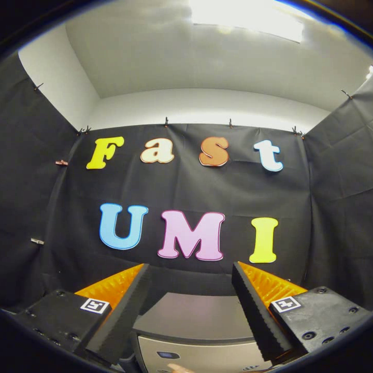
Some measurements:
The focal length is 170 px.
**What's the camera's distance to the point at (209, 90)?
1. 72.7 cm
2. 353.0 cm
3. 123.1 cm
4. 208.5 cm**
4. 208.5 cm

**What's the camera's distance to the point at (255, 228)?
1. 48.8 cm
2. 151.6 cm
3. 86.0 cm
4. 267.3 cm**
3. 86.0 cm

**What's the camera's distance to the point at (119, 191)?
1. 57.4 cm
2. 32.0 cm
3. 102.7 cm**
3. 102.7 cm

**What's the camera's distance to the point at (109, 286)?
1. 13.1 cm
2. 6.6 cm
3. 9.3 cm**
3. 9.3 cm

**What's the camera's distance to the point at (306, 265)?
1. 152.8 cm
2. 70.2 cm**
2. 70.2 cm

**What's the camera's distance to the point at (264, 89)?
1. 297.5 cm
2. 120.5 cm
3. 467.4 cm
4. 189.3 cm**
4. 189.3 cm

